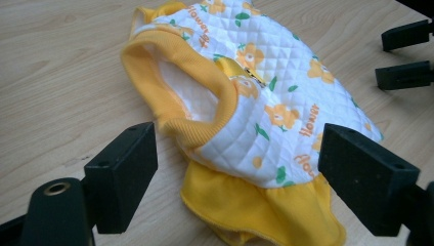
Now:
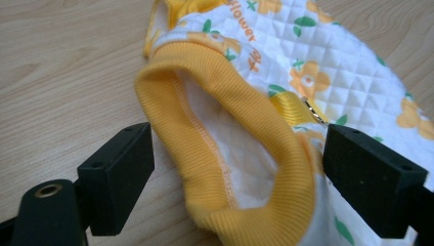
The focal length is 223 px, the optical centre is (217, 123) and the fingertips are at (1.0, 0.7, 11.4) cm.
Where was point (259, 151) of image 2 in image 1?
[208, 95]
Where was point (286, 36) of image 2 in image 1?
[231, 28]
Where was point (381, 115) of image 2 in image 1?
[297, 71]
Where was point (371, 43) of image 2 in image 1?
[304, 33]
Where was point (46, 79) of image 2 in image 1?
[55, 70]
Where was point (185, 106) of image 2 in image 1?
[158, 76]
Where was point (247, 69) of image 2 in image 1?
[199, 46]
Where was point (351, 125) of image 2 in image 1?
[279, 82]
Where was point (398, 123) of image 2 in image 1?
[308, 75]
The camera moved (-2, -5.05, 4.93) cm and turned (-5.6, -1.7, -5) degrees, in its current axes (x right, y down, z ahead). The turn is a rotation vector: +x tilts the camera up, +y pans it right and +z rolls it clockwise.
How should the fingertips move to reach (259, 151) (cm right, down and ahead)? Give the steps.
In image 1: (208, 95)
Lens distortion: small
Without the rotation = (208, 95) rotated by (5.6, 1.7, 5) degrees = (218, 72)
Shift in y = 72 − 151 = -79 px
Pixels from centre = 72 − 123 = -51 px
Depth = (focal length × move down − pixels from centre × move ahead) / shift = (223 × (-5.05) − (-51) × 4.93) / (-79) = (-1126.15 − (-251.43)) / (-79) = -874.72 / (-79) = 11.1 cm
Right of the camera = (x − centre x) × depth / focal length = (259 − 217) × 11.1 / 223 = 2.1 cm
Down from the camera = (y − centre y) × depth / focal length = (151 − 123) × 11.1 / 223 = 1.4 cm
Offset = (right, down, depth) − fingertips = (2.1, 1.4, 11.1) − (1.0, 0.7, 11.4) = (1.1, 0.7, -0.3) cm
Between the fingers? yes
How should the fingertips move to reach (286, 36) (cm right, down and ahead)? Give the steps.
In image 1: (231, 28)
Lens distortion: small
Without the rotation = (231, 28) rotated by (5.6, 1.7, 5) degrees = (248, 3)
Shift in x = 248 − 286 = -38 px
Pixels from centre = 248 − 217 = 31 px
Depth = (focal length × move right − pixels from centre × move ahead) / shift = (223 × (-2) − 31 × 4.93) / (-38) = (-446 − 152.83) / (-38) = -598.83 / (-38) = 15.8 cm
Right of the camera = (x − centre x) × depth / focal length = (286 − 217) × 15.8 / 223 = 4.9 cm
Down from the camera = (y − centre y) × depth / focal length = (36 − 123) × 15.8 / 223 = -6.2 cm
Offset = (right, down, depth) − fingertips = (4.9, -6.2, 15.8) − (1.0, 0.7, 11.4) = (3.9, -6.9, 4.4) cm
Between the fingers? no
